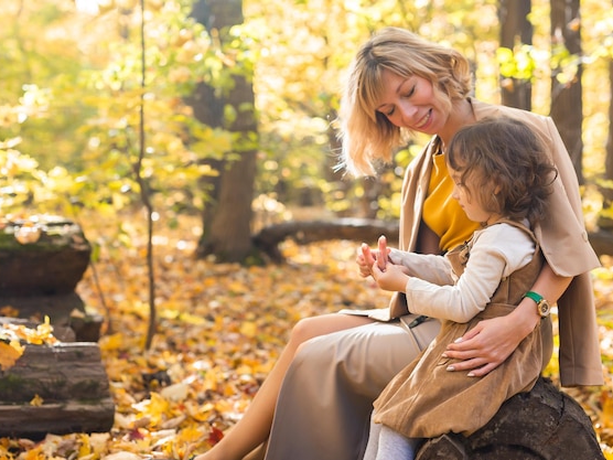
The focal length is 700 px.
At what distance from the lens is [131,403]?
12.0 feet

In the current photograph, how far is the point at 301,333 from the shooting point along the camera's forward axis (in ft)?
8.74

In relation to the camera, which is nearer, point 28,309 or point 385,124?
point 385,124

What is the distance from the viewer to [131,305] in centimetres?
606

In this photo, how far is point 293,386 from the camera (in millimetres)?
2435

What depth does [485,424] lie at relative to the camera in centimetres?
199

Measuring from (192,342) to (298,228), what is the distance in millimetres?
3447

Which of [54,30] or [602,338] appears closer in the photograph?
[602,338]

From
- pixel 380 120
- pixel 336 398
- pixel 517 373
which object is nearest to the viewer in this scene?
pixel 517 373

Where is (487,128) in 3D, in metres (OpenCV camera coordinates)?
(0.53, -0.30, 2.06)

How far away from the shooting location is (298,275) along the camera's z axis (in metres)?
8.12

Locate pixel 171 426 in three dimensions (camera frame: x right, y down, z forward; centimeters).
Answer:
(-65, 95, 338)

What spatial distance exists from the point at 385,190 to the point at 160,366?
238 inches

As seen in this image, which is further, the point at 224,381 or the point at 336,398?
the point at 224,381

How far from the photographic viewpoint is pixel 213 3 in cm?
783

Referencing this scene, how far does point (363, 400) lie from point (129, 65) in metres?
3.04

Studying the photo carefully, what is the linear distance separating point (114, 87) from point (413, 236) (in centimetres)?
263

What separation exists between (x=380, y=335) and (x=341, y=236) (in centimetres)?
598

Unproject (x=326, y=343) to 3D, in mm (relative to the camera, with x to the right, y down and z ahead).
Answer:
(72, 400, 2468)

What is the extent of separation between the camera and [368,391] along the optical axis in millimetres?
2412

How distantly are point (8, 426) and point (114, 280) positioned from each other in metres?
4.66

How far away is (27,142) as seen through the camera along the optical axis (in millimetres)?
10606

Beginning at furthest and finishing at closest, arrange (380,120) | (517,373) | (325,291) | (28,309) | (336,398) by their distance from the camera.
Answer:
1. (325,291)
2. (28,309)
3. (380,120)
4. (336,398)
5. (517,373)
